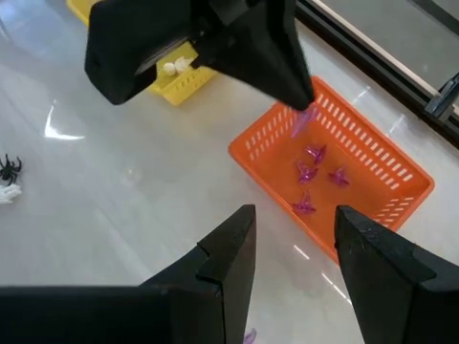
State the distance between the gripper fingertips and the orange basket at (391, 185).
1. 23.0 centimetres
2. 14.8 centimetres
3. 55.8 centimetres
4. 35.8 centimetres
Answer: 1
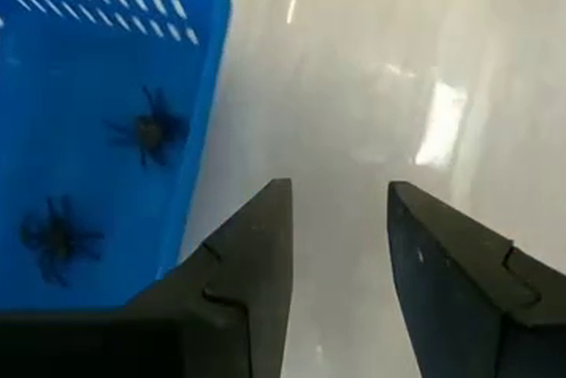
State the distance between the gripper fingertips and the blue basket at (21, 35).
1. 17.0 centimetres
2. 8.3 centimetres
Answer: 1
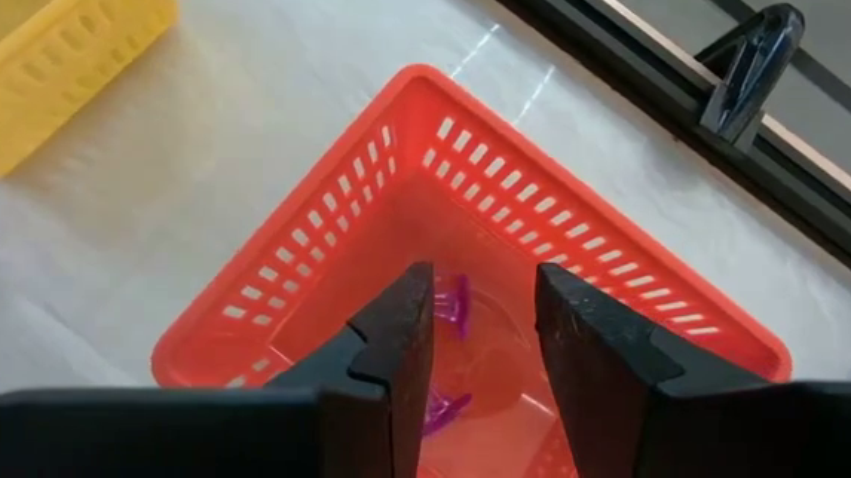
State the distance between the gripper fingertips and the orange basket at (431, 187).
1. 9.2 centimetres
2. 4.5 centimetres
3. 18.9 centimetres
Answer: 1
